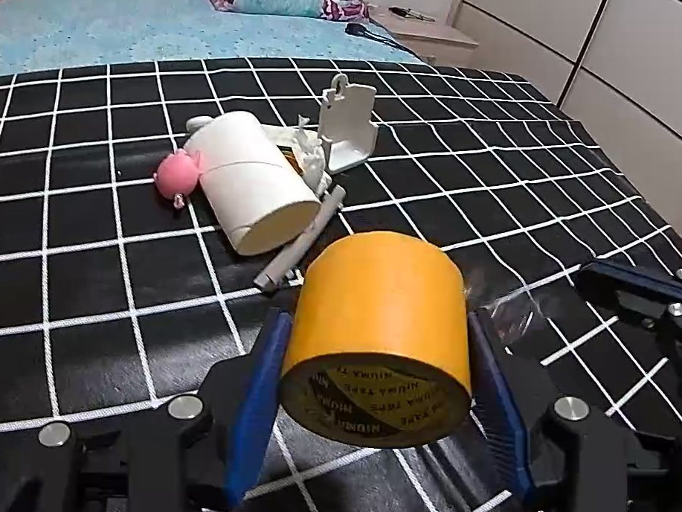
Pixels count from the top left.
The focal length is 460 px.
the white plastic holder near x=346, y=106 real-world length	2.7 in
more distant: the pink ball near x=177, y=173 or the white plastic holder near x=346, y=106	the white plastic holder
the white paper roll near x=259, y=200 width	2.0 in
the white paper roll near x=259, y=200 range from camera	9.7 in
